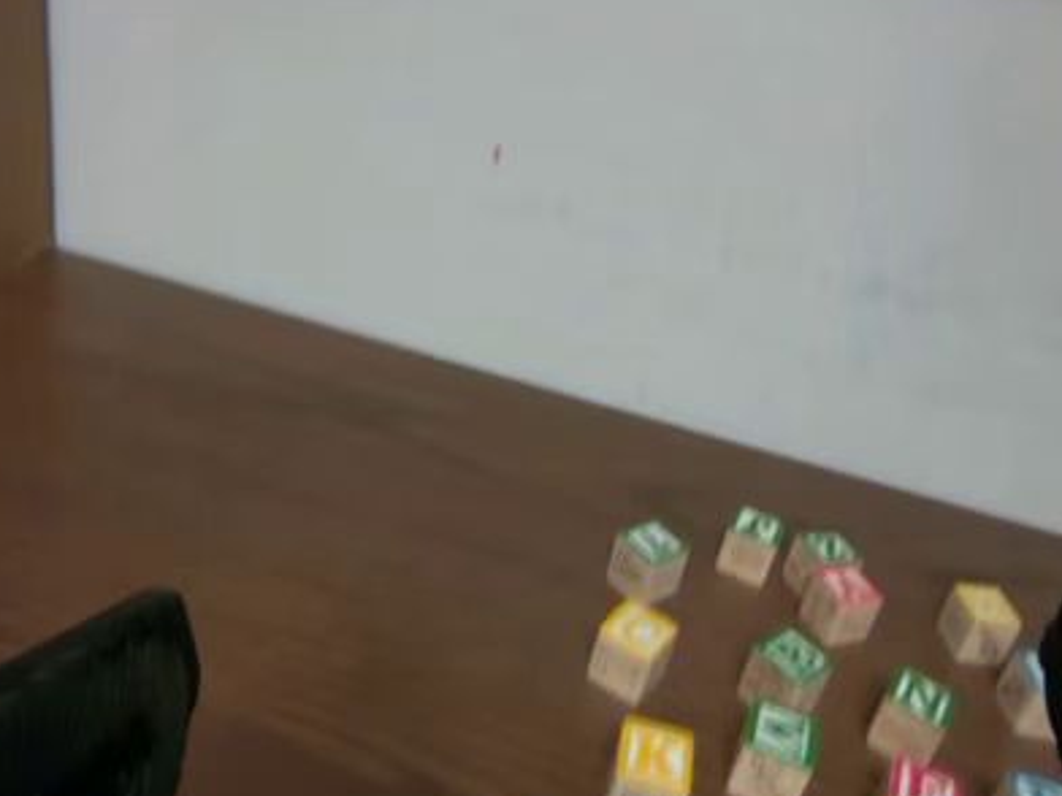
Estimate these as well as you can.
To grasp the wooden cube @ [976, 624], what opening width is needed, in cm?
I'd estimate 4.2 centimeters.
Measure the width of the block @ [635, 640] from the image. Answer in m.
Maybe 0.033 meters.
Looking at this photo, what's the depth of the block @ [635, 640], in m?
Around 0.413 meters.
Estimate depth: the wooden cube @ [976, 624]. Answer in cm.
Somewhere near 48.5 centimeters.
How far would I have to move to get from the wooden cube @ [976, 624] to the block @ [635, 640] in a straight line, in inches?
Close to 8.1 inches.
